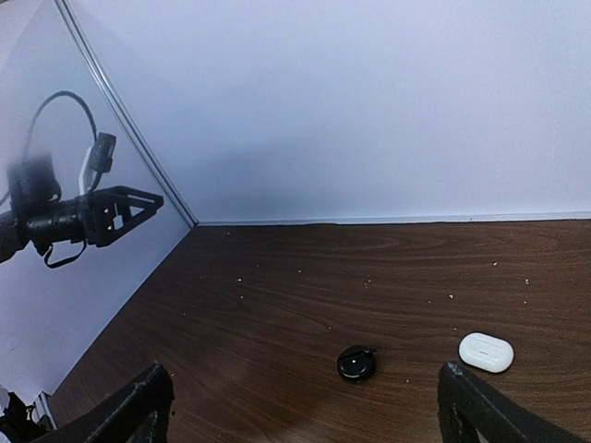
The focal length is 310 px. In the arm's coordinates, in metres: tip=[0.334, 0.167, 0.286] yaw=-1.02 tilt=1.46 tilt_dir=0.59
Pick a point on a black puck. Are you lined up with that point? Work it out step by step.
Black puck: at (355, 362)
Going straight down, the gripper lands: below the picture
Offset right in the picture ≈ -0.033 m
Offset up in the picture ≈ 0.166 m
Picture right, in the arm's axes = (cos(yaw), sin(yaw)) = (cos(-1.02), sin(-1.02)) = (0.523, -0.852)
Picture up, in the arm's axes = (-sin(yaw), cos(yaw)) = (0.852, 0.523)
Move = offset right × picture right + offset up × picture up = -0.033 × (0.523, -0.852) + 0.166 × (0.852, 0.523) = (0.124, 0.115) m
Target = tip + move = (0.334, 0.167) + (0.124, 0.115) = (0.458, 0.282) m
Length of the move = √(0.124² + 0.115²) = 0.169 m
Lined up (within 0.02 m)? 0.169 ≥ 0.02, so no
